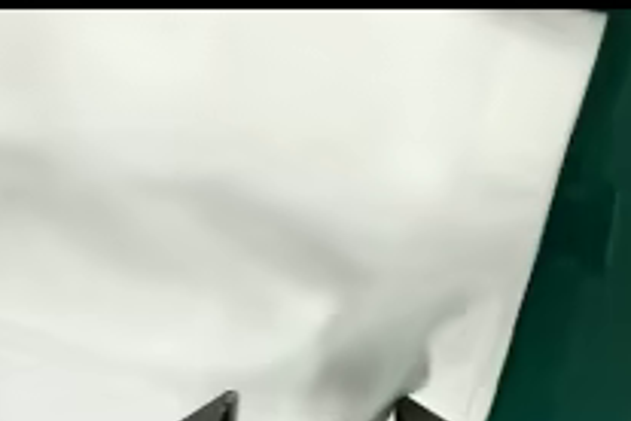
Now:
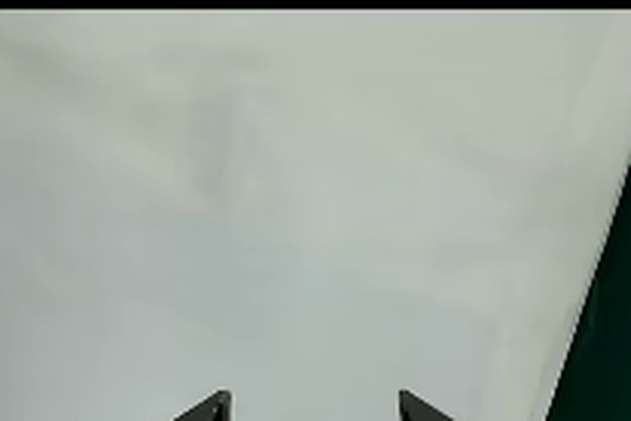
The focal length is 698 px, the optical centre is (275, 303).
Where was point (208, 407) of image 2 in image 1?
on the gripper
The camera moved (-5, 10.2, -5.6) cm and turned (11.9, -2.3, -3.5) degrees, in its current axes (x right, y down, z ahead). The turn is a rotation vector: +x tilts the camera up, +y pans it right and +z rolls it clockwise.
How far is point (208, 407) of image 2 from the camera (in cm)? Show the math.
Match in image 1: it moves with the camera, so can't triangulate
Estimated depth: about 15.4 cm
